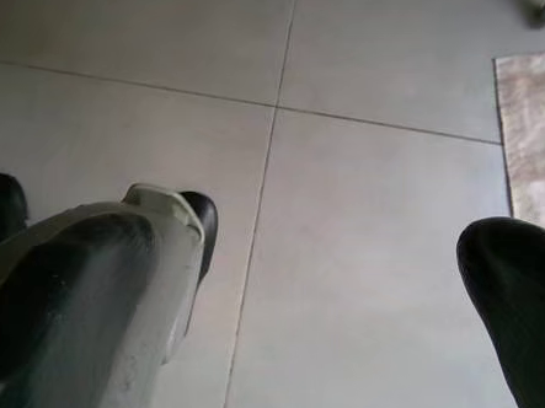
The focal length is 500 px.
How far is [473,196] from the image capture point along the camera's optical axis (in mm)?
625

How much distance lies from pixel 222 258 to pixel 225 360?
131 mm

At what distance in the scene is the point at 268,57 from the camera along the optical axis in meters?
0.618

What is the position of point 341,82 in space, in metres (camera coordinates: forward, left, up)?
(0.619, -0.086, 0.151)

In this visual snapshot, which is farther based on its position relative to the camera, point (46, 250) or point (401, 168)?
point (401, 168)

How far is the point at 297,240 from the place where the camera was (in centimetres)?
63.2

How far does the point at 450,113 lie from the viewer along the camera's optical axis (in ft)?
2.034

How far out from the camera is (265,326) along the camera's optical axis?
640 millimetres

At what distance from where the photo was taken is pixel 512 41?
613mm

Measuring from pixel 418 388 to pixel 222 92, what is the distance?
448mm

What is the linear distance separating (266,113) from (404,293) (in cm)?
28.4

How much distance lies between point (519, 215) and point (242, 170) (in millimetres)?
349

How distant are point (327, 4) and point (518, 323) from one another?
59.4cm

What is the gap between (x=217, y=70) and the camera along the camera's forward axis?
2.037ft

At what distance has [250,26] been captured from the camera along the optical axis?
616mm

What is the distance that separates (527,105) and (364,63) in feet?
0.681

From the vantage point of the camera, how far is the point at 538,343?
0.257ft

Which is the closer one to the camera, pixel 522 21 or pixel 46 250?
pixel 46 250

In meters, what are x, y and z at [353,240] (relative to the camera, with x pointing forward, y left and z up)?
(0.630, -0.102, -0.045)

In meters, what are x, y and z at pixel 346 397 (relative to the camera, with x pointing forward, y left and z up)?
(0.643, -0.093, -0.245)

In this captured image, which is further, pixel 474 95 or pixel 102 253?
pixel 474 95
